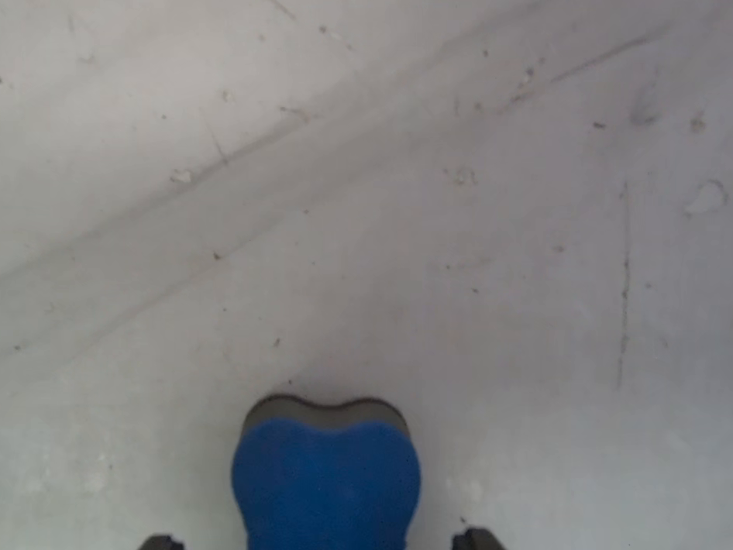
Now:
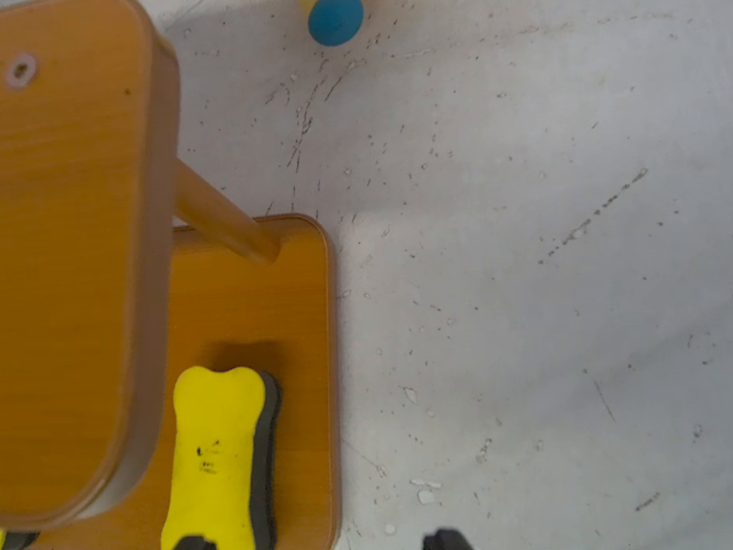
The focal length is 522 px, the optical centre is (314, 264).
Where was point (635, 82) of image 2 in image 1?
out of view
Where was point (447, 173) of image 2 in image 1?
out of view
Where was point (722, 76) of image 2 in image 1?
out of view
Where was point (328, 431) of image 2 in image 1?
out of view
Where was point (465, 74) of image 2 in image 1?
out of view
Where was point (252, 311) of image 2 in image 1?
out of view
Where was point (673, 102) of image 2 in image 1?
out of view
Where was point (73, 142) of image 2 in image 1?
out of view
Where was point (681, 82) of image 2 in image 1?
out of view
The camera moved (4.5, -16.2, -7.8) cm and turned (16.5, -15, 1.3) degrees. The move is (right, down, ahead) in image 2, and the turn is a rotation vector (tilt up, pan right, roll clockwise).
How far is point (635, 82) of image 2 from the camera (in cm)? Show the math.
Same point in image 1: out of view, so can't triangulate
Depth ≈ 21.8 cm
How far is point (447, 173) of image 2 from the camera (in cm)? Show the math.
Same point in image 1: out of view, so can't triangulate
Depth ≈ 23.1 cm
